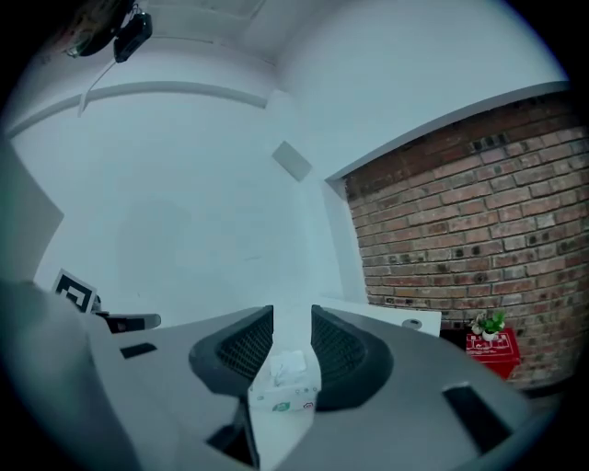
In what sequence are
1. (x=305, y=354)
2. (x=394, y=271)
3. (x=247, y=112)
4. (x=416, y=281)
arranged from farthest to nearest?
1. (x=247, y=112)
2. (x=394, y=271)
3. (x=416, y=281)
4. (x=305, y=354)

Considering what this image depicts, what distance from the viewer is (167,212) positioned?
40.3 centimetres

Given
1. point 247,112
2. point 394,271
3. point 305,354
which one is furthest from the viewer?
point 247,112

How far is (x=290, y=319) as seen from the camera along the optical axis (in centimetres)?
54.8

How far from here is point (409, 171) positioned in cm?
48.8

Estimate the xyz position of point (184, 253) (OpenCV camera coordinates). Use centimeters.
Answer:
(-39.5, 5.8, 42.2)

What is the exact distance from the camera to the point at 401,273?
0.569 meters

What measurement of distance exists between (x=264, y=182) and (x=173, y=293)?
0.621 metres

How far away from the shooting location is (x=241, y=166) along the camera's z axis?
607 millimetres

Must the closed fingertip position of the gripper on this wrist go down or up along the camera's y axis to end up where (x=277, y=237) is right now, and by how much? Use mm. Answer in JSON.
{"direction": "up", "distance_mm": 50}

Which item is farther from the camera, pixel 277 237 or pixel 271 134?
pixel 271 134

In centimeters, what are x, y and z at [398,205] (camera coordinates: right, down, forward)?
(48.8, -14.9, 55.9)

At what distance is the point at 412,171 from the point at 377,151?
188 millimetres

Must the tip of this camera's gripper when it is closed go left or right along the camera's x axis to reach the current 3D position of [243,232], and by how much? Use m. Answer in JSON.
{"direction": "left", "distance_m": 0.209}

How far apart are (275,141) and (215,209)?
0.566 m

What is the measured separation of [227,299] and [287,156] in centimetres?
73.5

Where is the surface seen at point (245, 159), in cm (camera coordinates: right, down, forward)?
(-24.8, -39.1, 62.5)

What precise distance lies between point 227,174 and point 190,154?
0.634 feet

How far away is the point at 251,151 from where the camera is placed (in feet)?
2.147

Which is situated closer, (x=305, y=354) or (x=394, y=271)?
(x=305, y=354)

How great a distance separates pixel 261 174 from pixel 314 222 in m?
0.372

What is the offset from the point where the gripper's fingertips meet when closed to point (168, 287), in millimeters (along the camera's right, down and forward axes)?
(-428, 121, 262)

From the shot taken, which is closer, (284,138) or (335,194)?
(284,138)

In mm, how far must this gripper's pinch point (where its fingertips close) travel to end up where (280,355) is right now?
295

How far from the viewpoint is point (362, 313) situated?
18.91 inches

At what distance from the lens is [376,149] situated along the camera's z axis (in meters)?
0.471

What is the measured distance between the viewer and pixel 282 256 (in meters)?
0.656
